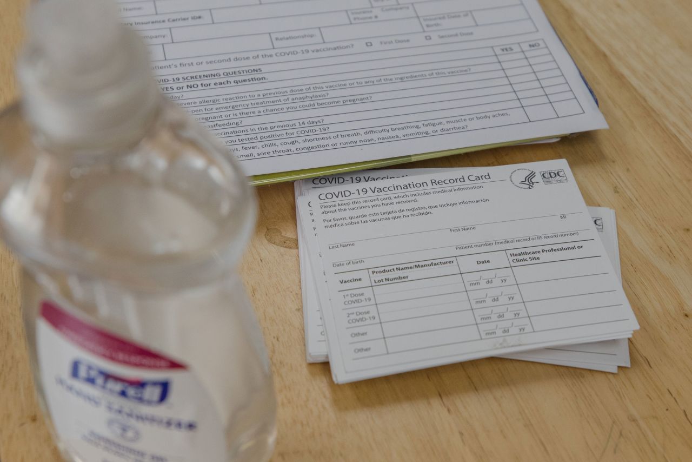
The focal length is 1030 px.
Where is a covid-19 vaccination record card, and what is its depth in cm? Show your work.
Pixel: (458, 268)
Edges: (314, 265), (610, 262)
Size in the image = √((610 - 314)² + (265 - 262)²) = 296 px
Real size ≈ 10.2 cm
Depth = focal length · real size / size in the image = 1030 · 10.2 / 296 = 35.5 cm
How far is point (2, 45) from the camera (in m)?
0.423
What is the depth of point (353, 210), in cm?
36.7
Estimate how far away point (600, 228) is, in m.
0.375
